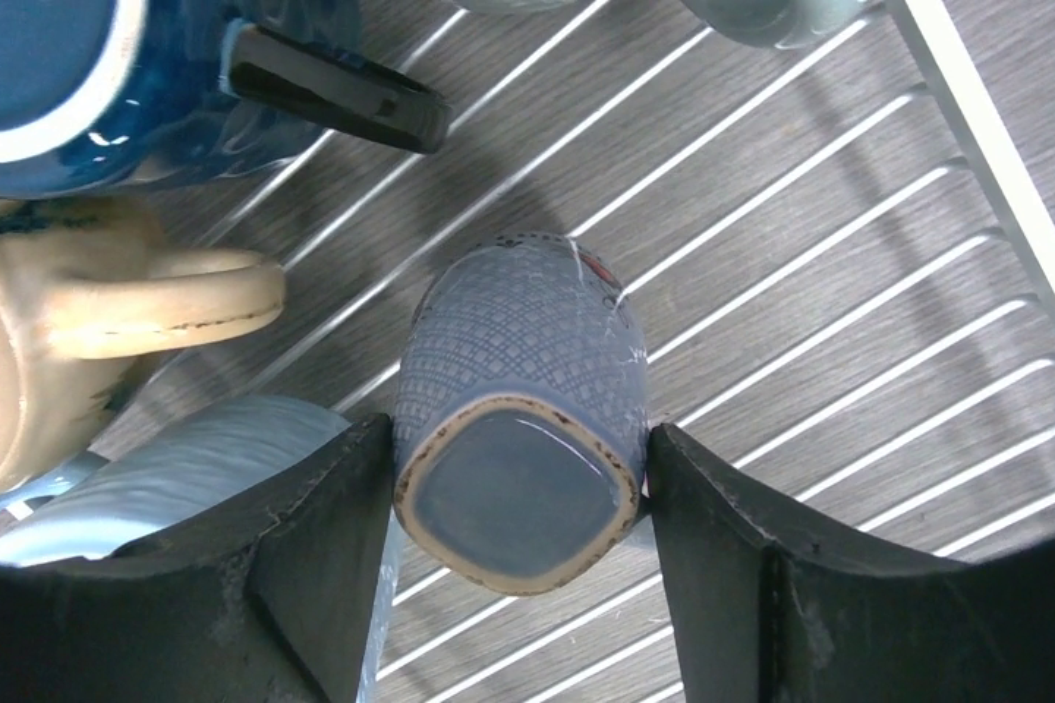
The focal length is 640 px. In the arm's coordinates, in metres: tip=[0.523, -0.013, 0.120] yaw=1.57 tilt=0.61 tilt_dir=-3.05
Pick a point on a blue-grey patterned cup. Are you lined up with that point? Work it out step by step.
Blue-grey patterned cup: at (520, 418)
Spot straight below the gripper: (520, 436)
Gap right in the picture ≈ 0.003 m
Gap up in the picture ≈ 0.015 m
Picture right, in the arm's axes = (cos(yaw), sin(yaw)) = (cos(1.57), sin(1.57)) = (0.001, 1.000)
Picture up, in the arm's axes = (-sin(yaw), cos(yaw)) = (-1.000, 0.001)
Move = gap right * picture right + gap up * picture up = 0.003 * (0.001, 1.000) + 0.015 * (-1.000, 0.001) = (-0.015, 0.003) m
Target = tip + move = (0.523, -0.013) + (-0.015, 0.003) = (0.508, -0.010) m
Distance to move = sqrt((-0.015)^2 + 0.003^2) = 0.015 m
Lined up (within 0.02 m)? 0.015 < 0.02, so yes
